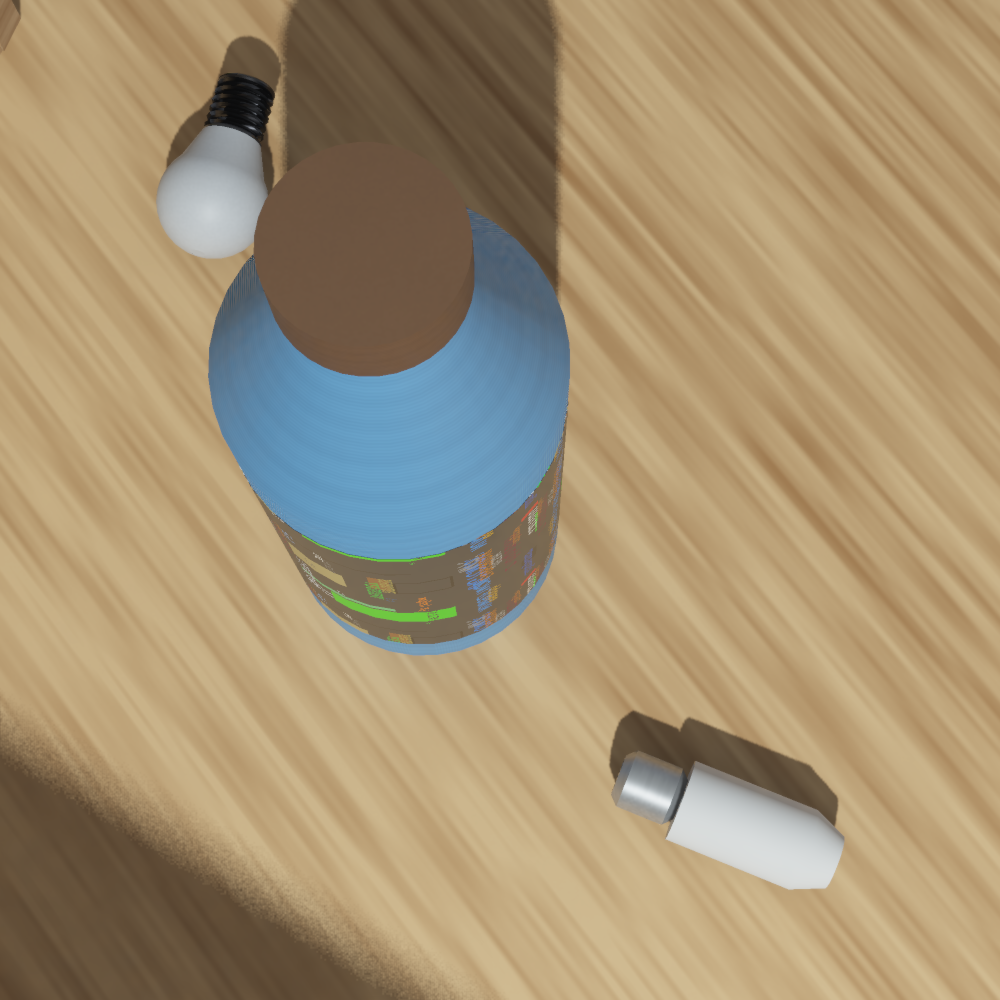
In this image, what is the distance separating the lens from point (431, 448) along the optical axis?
0.279 m

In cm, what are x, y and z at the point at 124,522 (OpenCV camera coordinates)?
(-8.4, 0.5, 41.3)

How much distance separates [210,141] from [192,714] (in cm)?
12.8

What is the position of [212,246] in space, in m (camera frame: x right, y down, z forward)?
(-0.064, -0.057, 0.411)

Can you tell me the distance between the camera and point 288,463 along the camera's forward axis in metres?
0.286

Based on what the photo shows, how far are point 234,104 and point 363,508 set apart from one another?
6.42 inches

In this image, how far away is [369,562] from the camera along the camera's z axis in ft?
1.024

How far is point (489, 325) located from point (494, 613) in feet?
0.383

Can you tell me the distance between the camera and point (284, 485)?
0.951ft

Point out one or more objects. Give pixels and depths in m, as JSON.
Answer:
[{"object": "plug", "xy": [732, 821], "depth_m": 0.377}, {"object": "bottle", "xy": [396, 398], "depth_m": 0.269}]

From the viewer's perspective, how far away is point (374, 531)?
0.956 feet

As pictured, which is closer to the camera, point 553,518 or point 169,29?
point 553,518

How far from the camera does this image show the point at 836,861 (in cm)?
37.8

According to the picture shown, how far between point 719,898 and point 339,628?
101 mm

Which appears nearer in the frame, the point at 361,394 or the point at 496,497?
the point at 361,394

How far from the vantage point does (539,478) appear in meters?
0.308

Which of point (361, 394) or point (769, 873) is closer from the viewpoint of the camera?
point (361, 394)

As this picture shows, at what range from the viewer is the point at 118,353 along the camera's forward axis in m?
0.422
